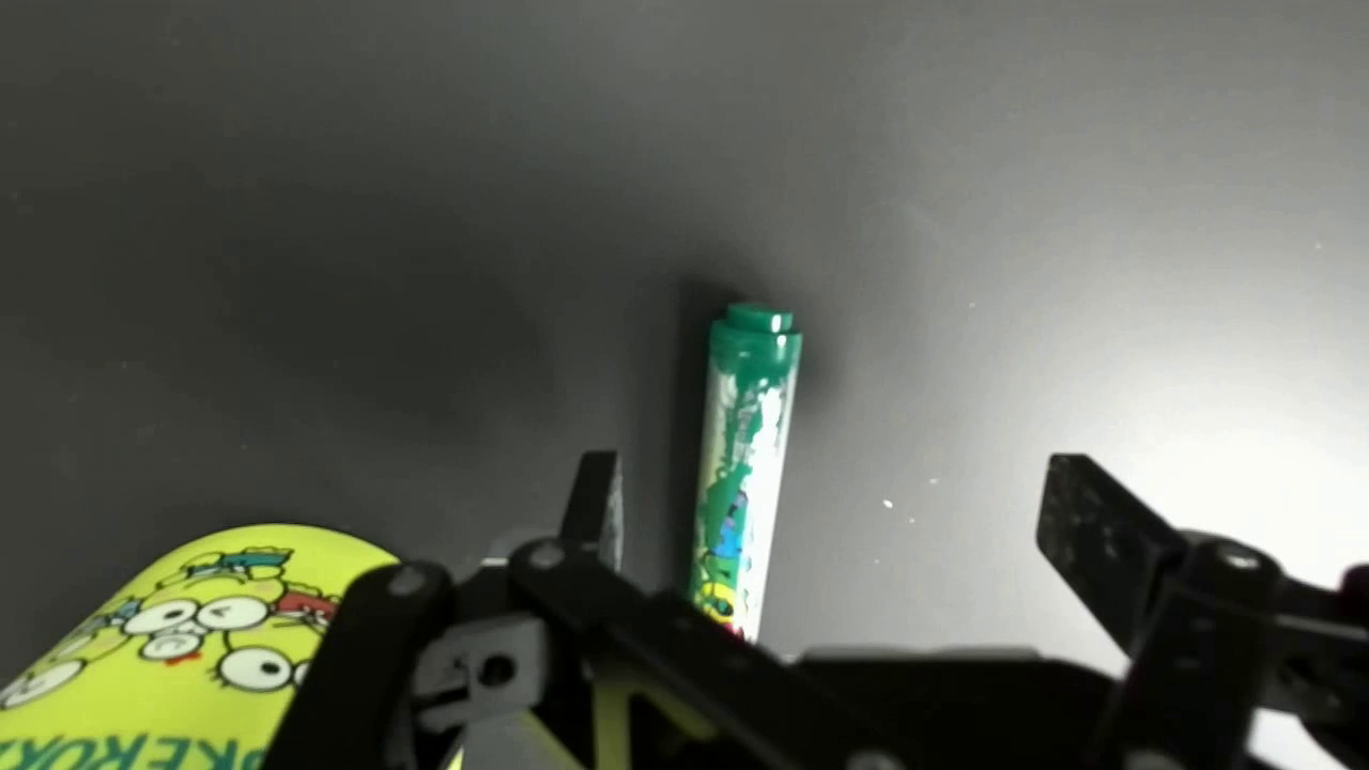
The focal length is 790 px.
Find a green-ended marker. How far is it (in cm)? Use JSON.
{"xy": [753, 340], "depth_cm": 16.2}
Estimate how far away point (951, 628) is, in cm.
21.0
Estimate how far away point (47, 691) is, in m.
0.119
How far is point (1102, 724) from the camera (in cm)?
7.6
